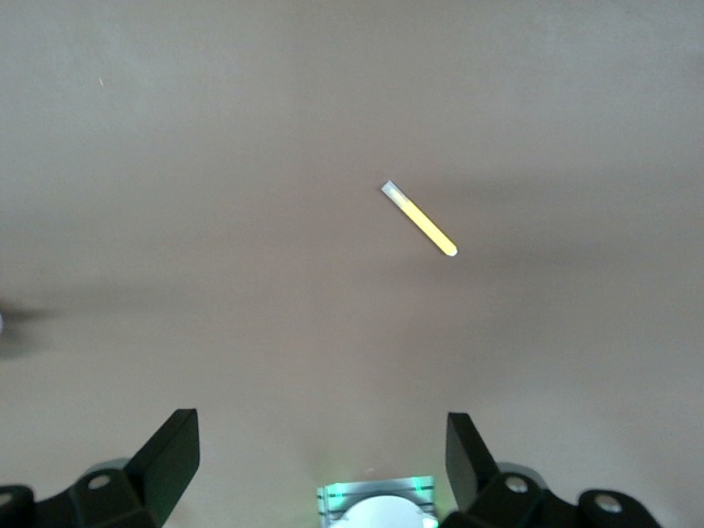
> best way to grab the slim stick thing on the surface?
pinch across its narrow width, near the middle
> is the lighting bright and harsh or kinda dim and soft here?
fairly dim and soft
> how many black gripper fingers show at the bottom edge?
two
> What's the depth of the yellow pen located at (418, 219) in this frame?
I'd say 0.545 meters.
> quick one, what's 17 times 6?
102
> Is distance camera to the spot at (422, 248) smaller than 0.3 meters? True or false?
False
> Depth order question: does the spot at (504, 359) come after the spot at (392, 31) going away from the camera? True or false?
True
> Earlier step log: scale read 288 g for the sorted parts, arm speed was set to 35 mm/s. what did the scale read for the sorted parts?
The scale read 288 g.
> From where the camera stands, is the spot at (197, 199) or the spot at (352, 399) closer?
The spot at (197, 199), it seems.
